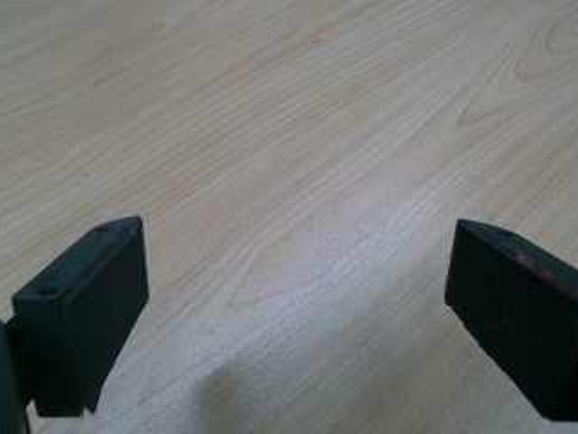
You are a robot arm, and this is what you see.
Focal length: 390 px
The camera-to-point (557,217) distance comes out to 14.2 centimeters.
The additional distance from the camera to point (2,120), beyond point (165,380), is 10.2 centimeters.
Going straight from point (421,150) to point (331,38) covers 11.1 centimeters.
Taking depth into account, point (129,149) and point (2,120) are 9.7 centimeters apart.
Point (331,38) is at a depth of 24.0 centimeters.
